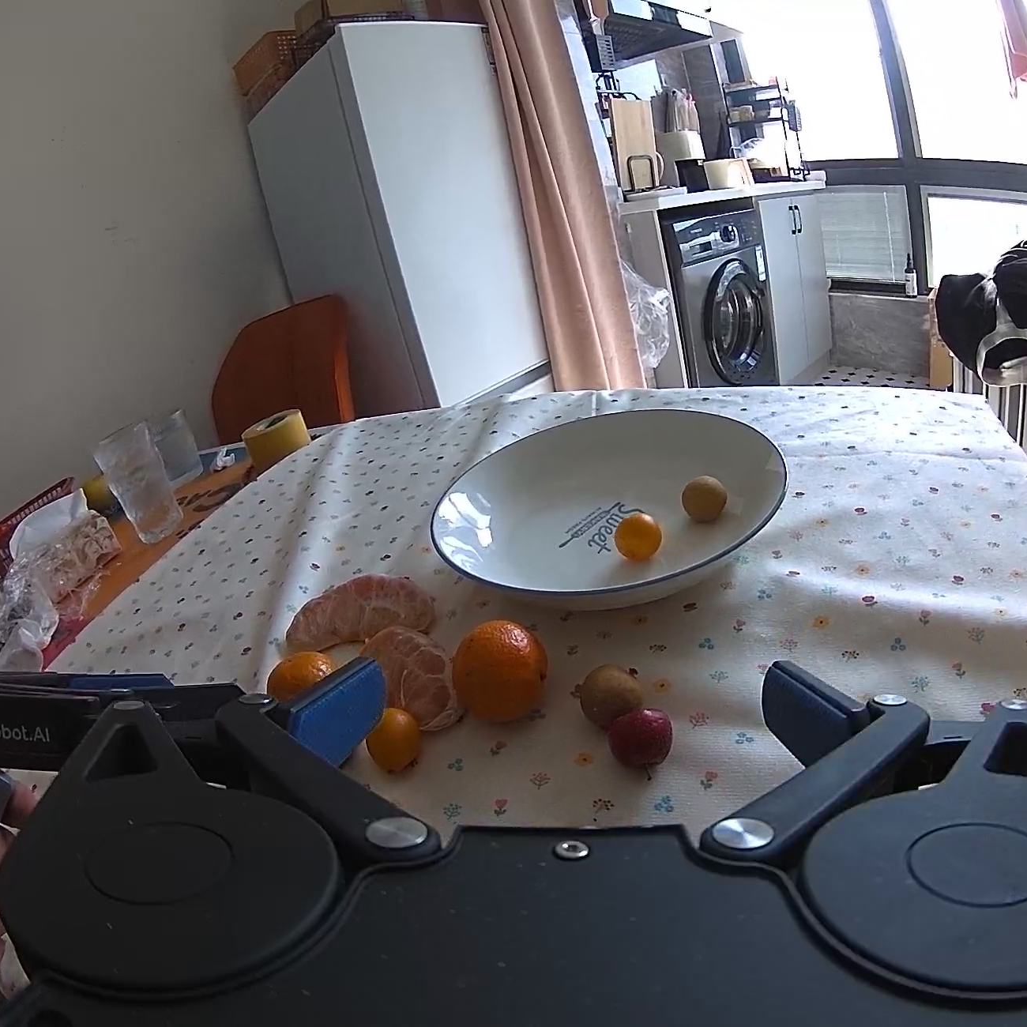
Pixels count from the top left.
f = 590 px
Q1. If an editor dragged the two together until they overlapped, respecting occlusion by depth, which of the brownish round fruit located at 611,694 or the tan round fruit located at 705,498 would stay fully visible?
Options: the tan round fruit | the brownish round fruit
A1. the brownish round fruit

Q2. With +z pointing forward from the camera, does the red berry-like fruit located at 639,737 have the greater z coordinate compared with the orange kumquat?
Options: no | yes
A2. no

